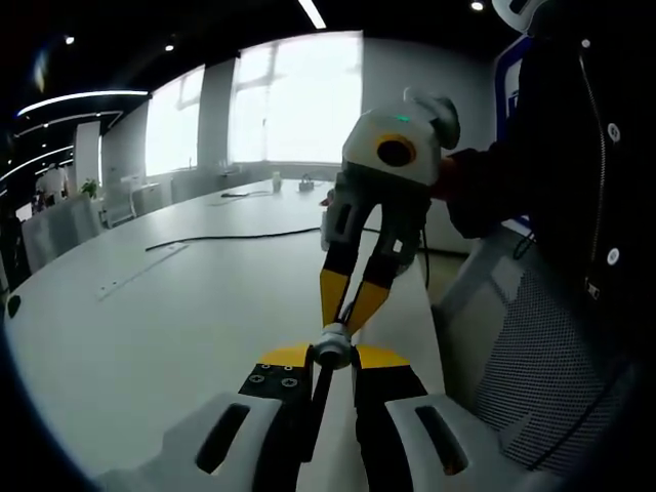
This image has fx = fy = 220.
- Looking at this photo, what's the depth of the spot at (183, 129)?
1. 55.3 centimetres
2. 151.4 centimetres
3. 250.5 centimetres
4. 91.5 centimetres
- 3
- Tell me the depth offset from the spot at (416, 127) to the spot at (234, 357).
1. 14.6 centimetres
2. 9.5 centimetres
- 2
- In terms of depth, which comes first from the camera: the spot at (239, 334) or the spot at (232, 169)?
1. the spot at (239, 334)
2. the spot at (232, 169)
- 1
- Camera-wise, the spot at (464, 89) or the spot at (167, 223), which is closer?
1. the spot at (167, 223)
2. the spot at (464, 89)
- 1
